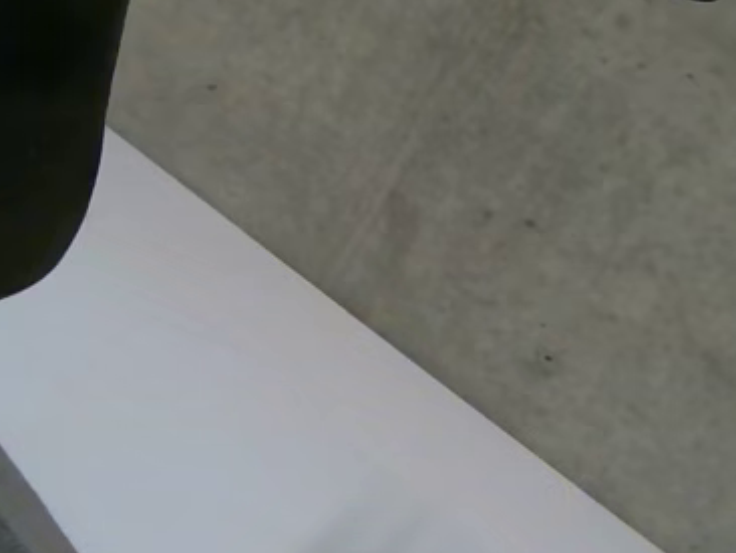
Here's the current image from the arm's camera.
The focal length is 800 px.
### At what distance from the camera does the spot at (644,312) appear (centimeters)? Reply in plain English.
In this image, the depth of the spot at (644,312) is roughly 64.7 centimeters.

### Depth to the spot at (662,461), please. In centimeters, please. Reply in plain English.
The depth of the spot at (662,461) is 65.9 centimeters.

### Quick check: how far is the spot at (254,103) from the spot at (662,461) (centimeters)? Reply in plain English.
From the spot at (254,103) to the spot at (662,461) it is 49.8 centimeters.

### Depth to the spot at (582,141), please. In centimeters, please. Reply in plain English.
The camera sees the spot at (582,141) at a depth of 64.8 centimeters.

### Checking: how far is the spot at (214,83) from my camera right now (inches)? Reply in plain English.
The distance between the lens and the spot at (214,83) is 31.4 inches.

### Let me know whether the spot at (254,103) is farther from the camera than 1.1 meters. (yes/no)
No.

